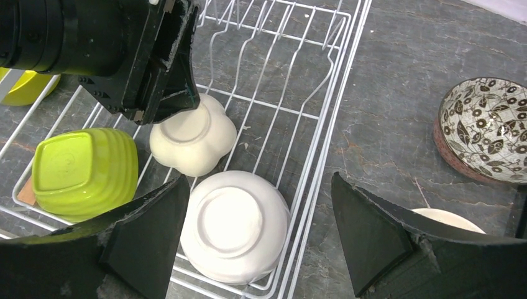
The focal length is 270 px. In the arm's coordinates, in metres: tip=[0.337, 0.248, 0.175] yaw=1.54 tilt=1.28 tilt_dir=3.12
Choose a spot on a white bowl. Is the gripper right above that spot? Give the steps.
White bowl: pixel (237, 220)
Going straight down, the gripper lands at: (264, 209)
Gap right in the image ≈ -0.023 m
Gap up in the image ≈ -0.010 m
Image right, in the arm's axes = (cos(yaw), sin(yaw)) = (cos(1.54), sin(1.54)) = (0.031, 1.000)
Image up, in the arm's axes = (-sin(yaw), cos(yaw)) = (-1.000, 0.031)
Move = gap right × image right + gap up × image up = -0.023 × (0.031, 1.000) + (-0.010) × (-1.000, 0.031) = (0.009, -0.023) m
New position = tip + move = (0.337, 0.248) + (0.009, -0.023) = (0.346, 0.225) m
Distance to move = √(0.009² + (-0.023)²) = 0.025 m
Lined up (within 0.02 m)? 0.025 ≥ 0.02, so no
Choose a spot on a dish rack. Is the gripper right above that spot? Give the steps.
Dish rack: pixel (282, 119)
Going straight down, the gripper lands at: (264, 209)
Gap right in the image ≈ 0.021 m
Gap up in the image ≈ 0.126 m
Image right, in the arm's axes = (cos(yaw), sin(yaw)) = (cos(1.54), sin(1.54)) = (0.031, 1.000)
Image up, in the arm's axes = (-sin(yaw), cos(yaw)) = (-1.000, 0.031)
Move = gap right × image right + gap up × image up = 0.021 × (0.031, 1.000) + 0.126 × (-1.000, 0.031) = (-0.125, 0.025) m
New position = tip + move = (0.337, 0.248) + (-0.125, 0.025) = (0.212, 0.273) m
Distance to move = √((-0.125)² + 0.025²) = 0.127 m
Lined up (within 0.02 m)? 0.127 ≥ 0.02, so no
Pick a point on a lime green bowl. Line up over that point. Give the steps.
Lime green bowl: pixel (84, 164)
Going straight down, the gripper lands at: (264, 209)
Gap right in the image ≈ -0.174 m
Gap up in the image ≈ 0.045 m
Image right, in the arm's axes = (cos(yaw), sin(yaw)) = (cos(1.54), sin(1.54)) = (0.031, 1.000)
Image up, in the arm's axes = (-sin(yaw), cos(yaw)) = (-1.000, 0.031)
Move = gap right × image right + gap up × image up = -0.174 × (0.031, 1.000) + 0.045 × (-1.000, 0.031) = (-0.050, -0.173) m
New position = tip + move = (0.337, 0.248) + (-0.050, -0.173) = (0.287, 0.075) m
Distance to move = √((-0.050)² + (-0.173)²) = 0.180 m
Lined up before moving (within 0.02 m)? 0.180 ≥ 0.02, so no
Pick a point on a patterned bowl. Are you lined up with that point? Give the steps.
Patterned bowl: pixel (480, 124)
Going straight down, the gripper lands at: (264, 209)
Gap right in the image ≈ 0.251 m
Gap up in the image ≈ 0.106 m
Image right, in the arm's axes = (cos(yaw), sin(yaw)) = (cos(1.54), sin(1.54)) = (0.031, 1.000)
Image up, in the arm's axes = (-sin(yaw), cos(yaw)) = (-1.000, 0.031)
Move = gap right × image right + gap up × image up = 0.251 × (0.031, 1.000) + 0.106 × (-1.000, 0.031) = (-0.098, 0.254) m
New position = tip + move = (0.337, 0.248) + (-0.098, 0.254) = (0.239, 0.502) m
Distance to move = √((-0.098)² + 0.254²) = 0.272 m
Lined up (within 0.02 m)? 0.272 ≥ 0.02, so no
